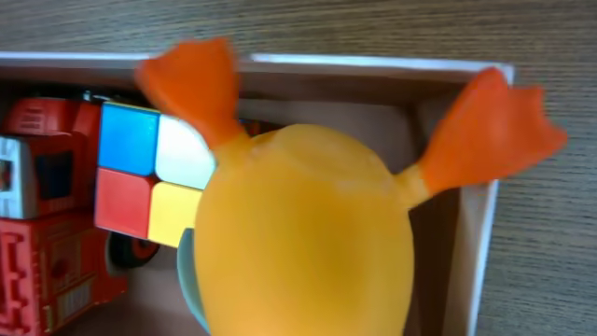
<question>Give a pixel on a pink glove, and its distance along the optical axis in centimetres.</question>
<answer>not visible</answer>
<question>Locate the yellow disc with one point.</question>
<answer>yellow disc not found</answer>
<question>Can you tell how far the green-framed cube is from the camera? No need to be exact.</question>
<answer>not in frame</answer>
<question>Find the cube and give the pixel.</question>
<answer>154,177</answer>
